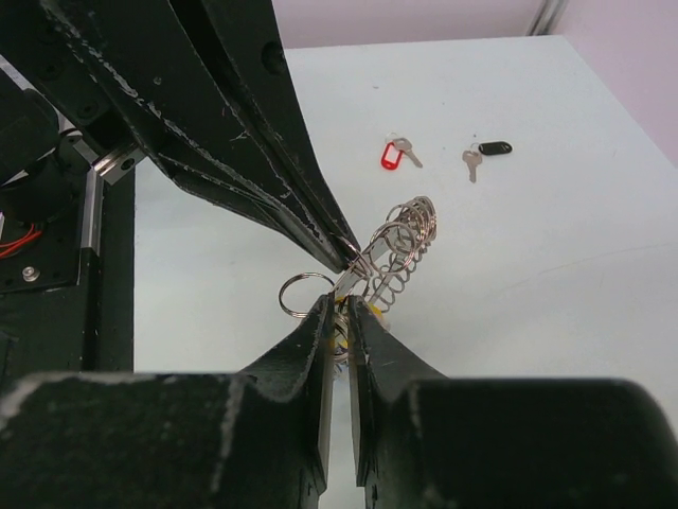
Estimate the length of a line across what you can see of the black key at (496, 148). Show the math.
Actual span ≈ 4.7 cm
Endpoints: (478, 148), (512, 148)
Apparent span = 512 − 478 = 34 px
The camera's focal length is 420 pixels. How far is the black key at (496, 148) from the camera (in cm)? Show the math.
Depth = focal length × actual span ÷ apparent span = 420 × 4.7 ÷ 34 = 58.1 cm
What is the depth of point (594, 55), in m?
0.663
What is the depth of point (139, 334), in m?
0.379
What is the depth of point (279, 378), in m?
0.077
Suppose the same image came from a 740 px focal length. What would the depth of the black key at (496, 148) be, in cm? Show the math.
Depth = focal length × actual span ÷ apparent span = 740 × 4.7 ÷ 34 = 102.3 cm
